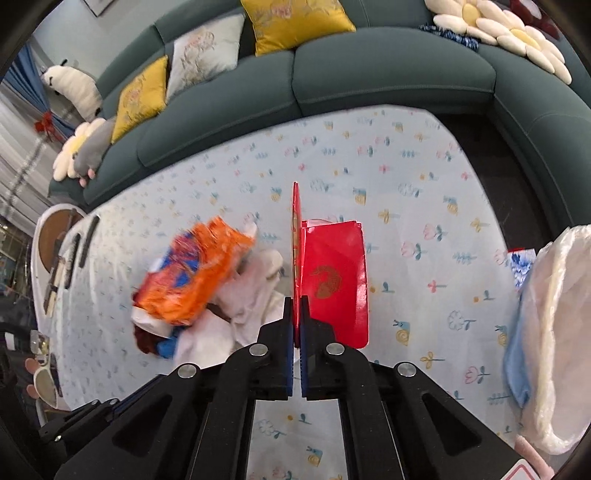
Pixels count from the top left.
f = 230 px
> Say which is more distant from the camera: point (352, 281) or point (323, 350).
point (352, 281)
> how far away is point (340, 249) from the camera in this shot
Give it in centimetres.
15.0 centimetres
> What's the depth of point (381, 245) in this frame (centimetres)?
19.9 centimetres
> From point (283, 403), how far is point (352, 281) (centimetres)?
12.4 centimetres
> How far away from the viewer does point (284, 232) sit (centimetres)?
23.8 centimetres
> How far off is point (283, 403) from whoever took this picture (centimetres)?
16.6 centimetres
